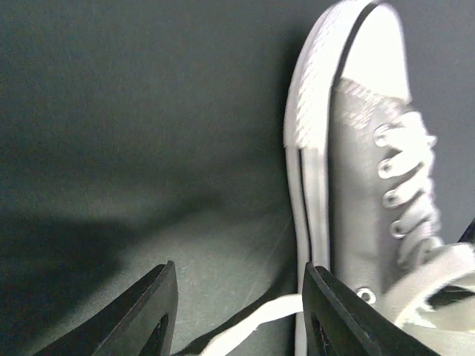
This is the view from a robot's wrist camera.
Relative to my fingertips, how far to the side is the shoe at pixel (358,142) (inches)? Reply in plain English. 2.1 in to the right, roughly.
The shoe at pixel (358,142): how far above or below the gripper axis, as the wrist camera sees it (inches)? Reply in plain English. You need 1.1 in up.
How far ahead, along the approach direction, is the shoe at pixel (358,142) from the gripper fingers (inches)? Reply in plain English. Roughly 2.3 in ahead of the tips.
